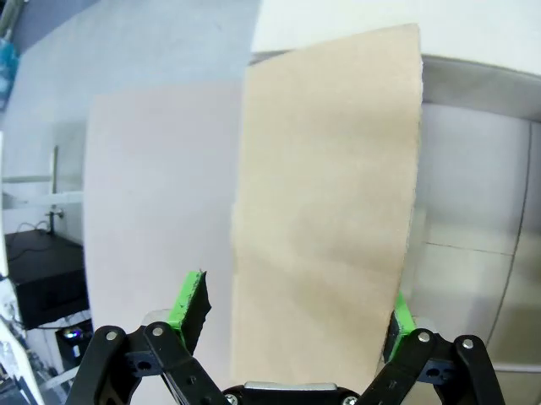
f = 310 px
delta depth the spot at x=141, y=62 vs the spot at x=254, y=67?
A: 79.0 centimeters B: 47.2 centimeters C: 28.3 centimeters D: 132.0 centimeters
D
does the spot at x=280, y=28 exceed 34 centimeters in distance from the camera
A: Yes B: No
B
How much distance separates the camera from the spot at x=323, y=229?
A: 35.3 centimeters B: 16.3 centimeters
B
Distance of the spot at x=201, y=195 from the lens?
A: 34.5 centimeters B: 16.9 centimeters
A
The spot at x=254, y=67 and the spot at x=280, y=28: distance?
A: 3.2 centimeters B: 5.3 centimeters
A
